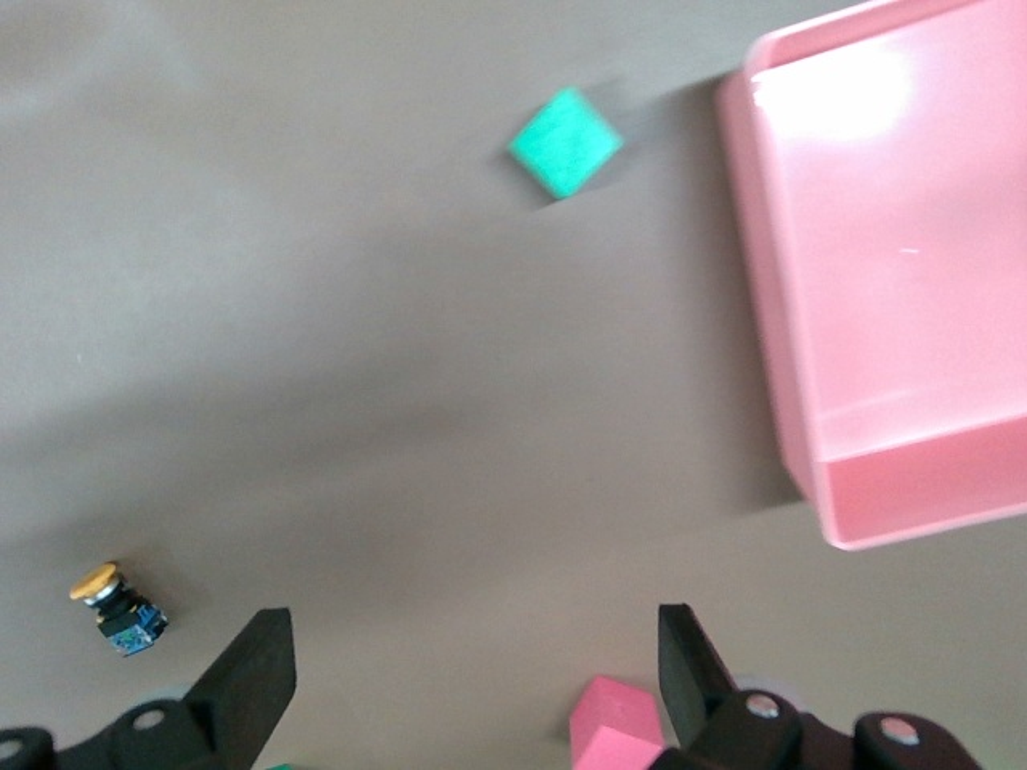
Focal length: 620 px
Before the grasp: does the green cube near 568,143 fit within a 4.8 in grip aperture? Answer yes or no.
Yes.
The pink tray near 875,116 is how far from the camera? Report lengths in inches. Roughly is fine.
16 in.
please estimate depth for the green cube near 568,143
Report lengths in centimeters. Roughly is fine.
38 cm.
